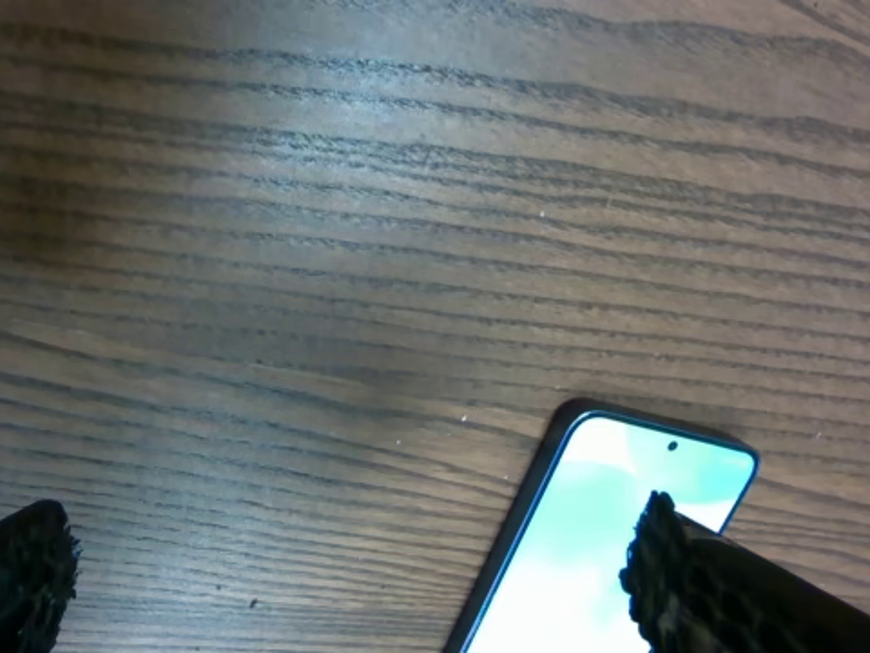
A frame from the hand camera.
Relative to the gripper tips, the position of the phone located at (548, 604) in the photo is lower.
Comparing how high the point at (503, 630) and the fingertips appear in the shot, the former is lower.
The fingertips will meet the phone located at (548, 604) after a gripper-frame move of 2.4 inches right, 3.5 inches down and 2.3 inches forward.
